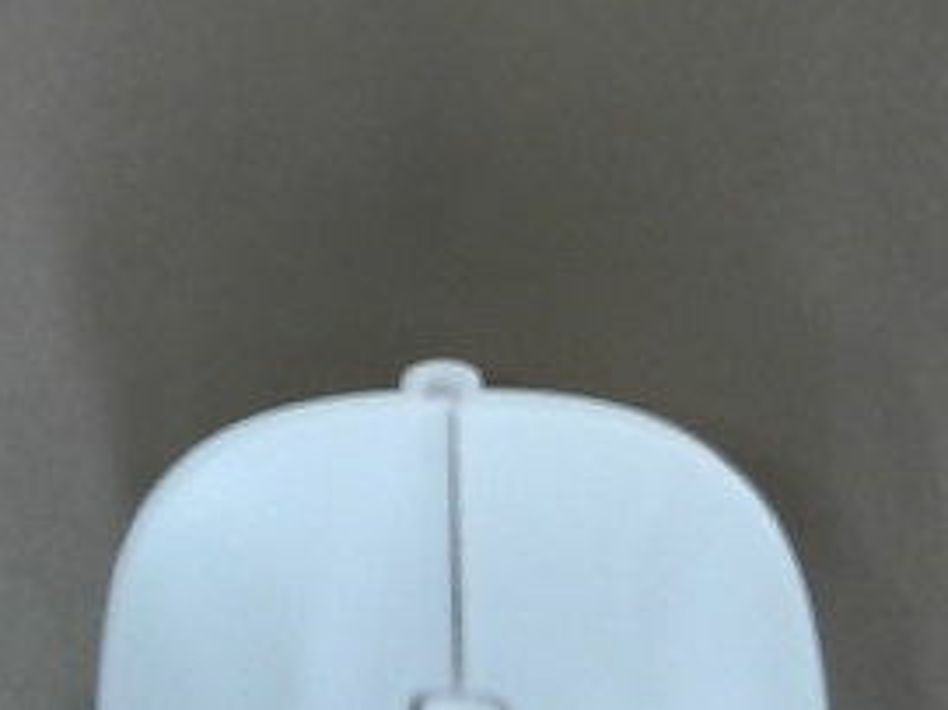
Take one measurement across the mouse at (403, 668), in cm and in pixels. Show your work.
True span: about 5.9 cm
Edge pixels: (99, 668), (820, 668)
Span in pixels = 820 - 99 = 721 px
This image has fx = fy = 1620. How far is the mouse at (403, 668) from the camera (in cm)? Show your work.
Depth = focal length * true span / span in pixels = 1620 * 5.9 / 721 = 13.3 cm
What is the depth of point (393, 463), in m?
0.130
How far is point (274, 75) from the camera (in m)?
0.133
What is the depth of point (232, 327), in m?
0.142
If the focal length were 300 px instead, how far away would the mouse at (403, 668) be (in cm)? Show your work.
Depth = focal length * true span / span in pixels = 300 * 5.9 / 721 = 2.5 cm
